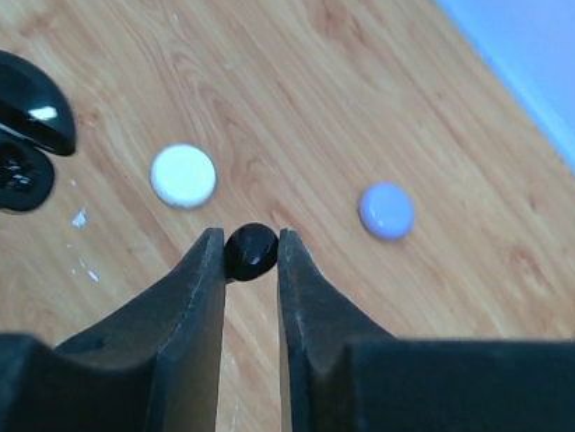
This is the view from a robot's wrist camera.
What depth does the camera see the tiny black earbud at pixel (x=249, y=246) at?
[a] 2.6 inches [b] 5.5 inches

b

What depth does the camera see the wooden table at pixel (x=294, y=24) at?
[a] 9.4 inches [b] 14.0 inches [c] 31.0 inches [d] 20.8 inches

d

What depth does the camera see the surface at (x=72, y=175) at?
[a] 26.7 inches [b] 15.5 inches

b

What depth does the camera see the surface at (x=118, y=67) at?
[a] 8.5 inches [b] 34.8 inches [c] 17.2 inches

c

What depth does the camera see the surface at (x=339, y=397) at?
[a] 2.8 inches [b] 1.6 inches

b

